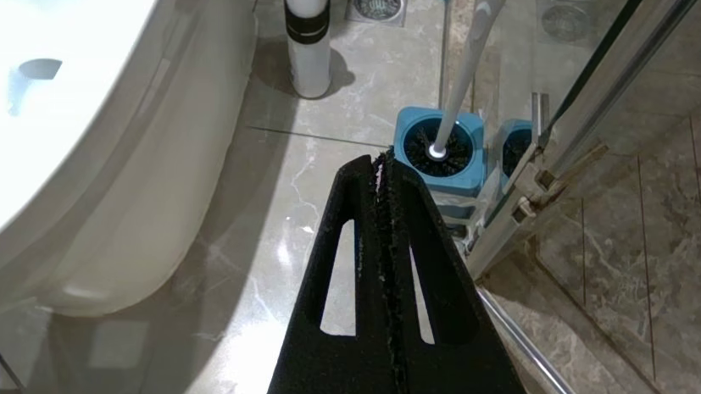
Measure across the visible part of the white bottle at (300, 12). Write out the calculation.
Physical size ≈ 5.4 cm
Endpoints: (285, 12), (329, 12)
Size in pixels = 329 − 285 = 44 px
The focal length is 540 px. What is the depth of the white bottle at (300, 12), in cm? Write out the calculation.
Depth = focal length × physical size / size in pixels = 540 × 5.4 / 44 = 66.3 cm
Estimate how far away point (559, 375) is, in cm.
62.0
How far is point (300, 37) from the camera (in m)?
0.708
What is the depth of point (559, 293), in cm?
67.9
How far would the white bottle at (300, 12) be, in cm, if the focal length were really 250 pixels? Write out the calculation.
Depth = focal length × physical size / size in pixels = 250 × 5.4 / 44 = 30.7 cm
